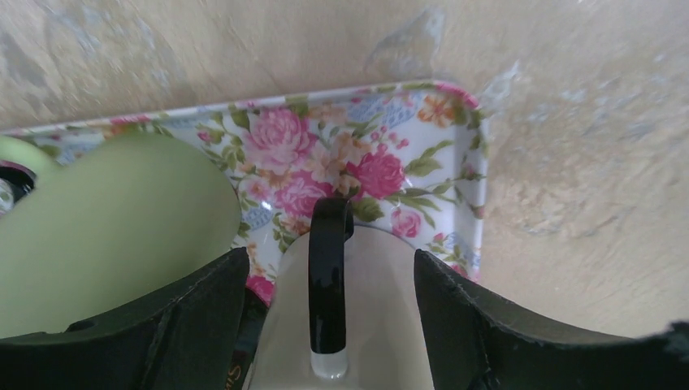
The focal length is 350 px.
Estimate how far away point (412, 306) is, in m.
0.152
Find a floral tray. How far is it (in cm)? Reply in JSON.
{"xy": [381, 145], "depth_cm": 15.6}
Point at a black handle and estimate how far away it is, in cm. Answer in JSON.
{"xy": [333, 221], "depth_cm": 12.2}
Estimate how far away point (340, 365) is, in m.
0.116
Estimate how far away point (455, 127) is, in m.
0.146
